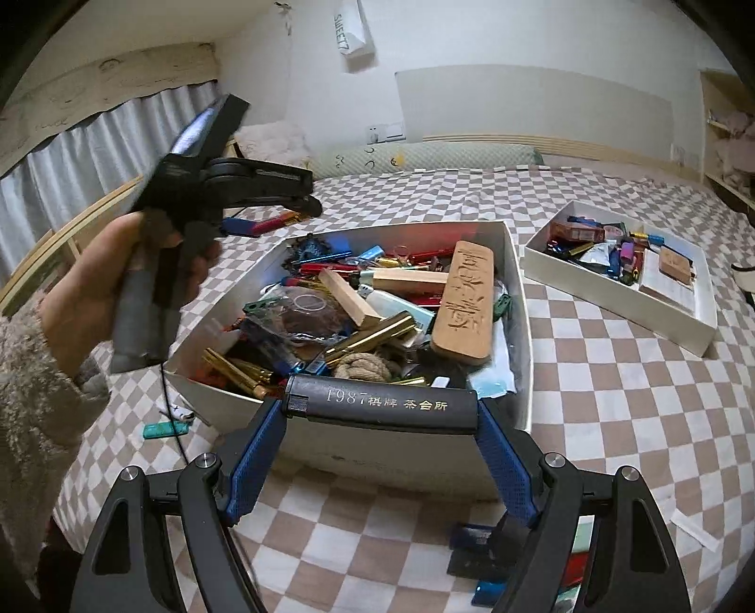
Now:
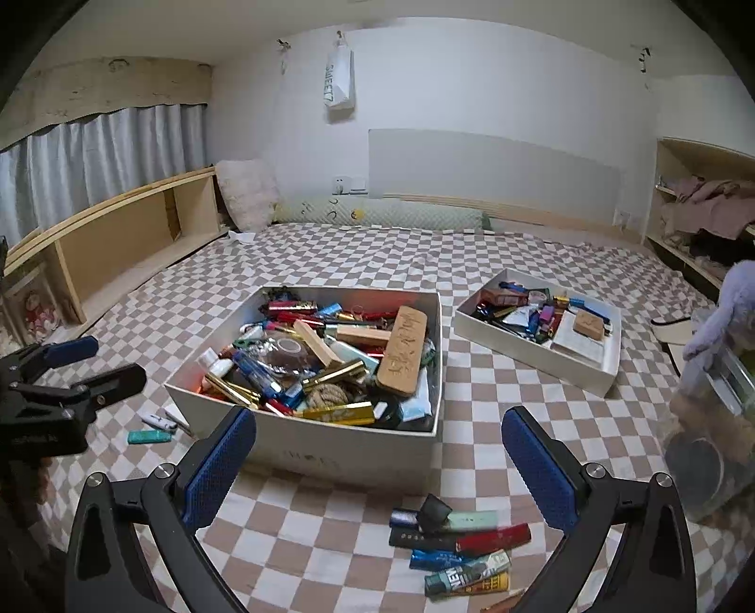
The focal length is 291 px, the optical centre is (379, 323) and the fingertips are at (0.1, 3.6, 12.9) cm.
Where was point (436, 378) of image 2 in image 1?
[516, 334]
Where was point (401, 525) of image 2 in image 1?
[466, 547]
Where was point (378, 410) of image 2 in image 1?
[436, 388]
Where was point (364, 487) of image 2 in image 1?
[419, 493]
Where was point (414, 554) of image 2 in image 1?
[480, 586]
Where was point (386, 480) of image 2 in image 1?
[449, 483]
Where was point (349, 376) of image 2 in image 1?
[392, 338]
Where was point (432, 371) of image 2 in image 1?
[508, 325]
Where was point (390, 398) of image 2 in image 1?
[453, 369]
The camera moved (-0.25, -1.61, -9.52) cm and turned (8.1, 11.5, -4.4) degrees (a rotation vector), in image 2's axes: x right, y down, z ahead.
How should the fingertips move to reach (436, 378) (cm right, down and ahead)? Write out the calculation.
Same point in image 1: (516, 334)
Lens distortion: too large to triangulate
Depth ≈ 30.3 cm
Right of the camera ≈ 6.0 cm
Down from the camera ≈ 5.9 cm
Offset = (right, down, depth) - fingertips = (6.0, 5.9, 30.3) - (0.1, 3.6, 12.9) = (5.9, 2.3, 17.4) cm
Would the fingertips close on that exact spot? no
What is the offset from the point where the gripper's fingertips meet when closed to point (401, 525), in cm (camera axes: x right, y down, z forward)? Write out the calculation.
Same point in image 1: (466, 547)
Lens distortion: too large to triangulate
Depth ≈ 22.6 cm
Right of the camera ≈ 2.1 cm
Down from the camera ≈ 19.1 cm
Offset = (right, down, depth) - fingertips = (2.1, 19.1, 22.6) - (0.1, 3.6, 12.9) = (2.0, 15.5, 9.7) cm
Would the fingertips close on that exact spot? no
